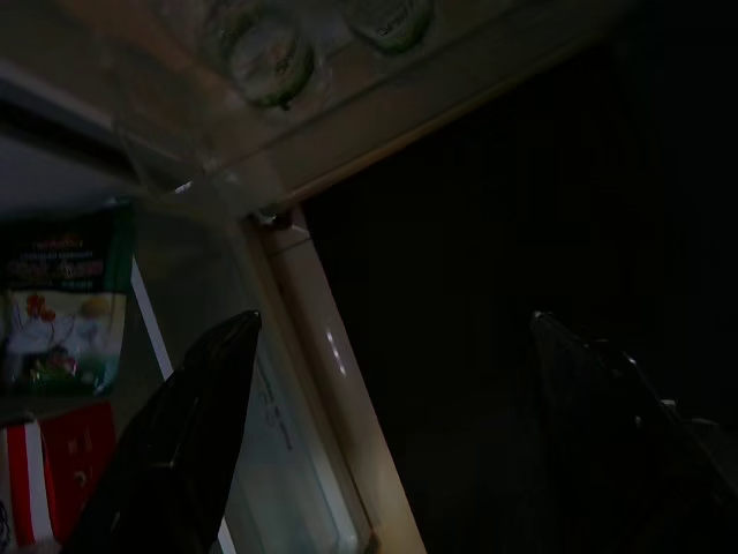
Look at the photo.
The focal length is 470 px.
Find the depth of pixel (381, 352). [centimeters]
About 64.9 centimeters from the camera.
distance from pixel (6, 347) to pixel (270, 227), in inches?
roughly 13.6 inches
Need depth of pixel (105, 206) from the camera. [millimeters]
Depth: 393 millimeters.
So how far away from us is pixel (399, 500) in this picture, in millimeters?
About 640 millimeters from the camera.
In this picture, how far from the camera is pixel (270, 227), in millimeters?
About 651 millimeters.
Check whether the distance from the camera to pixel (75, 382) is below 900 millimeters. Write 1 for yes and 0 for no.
1
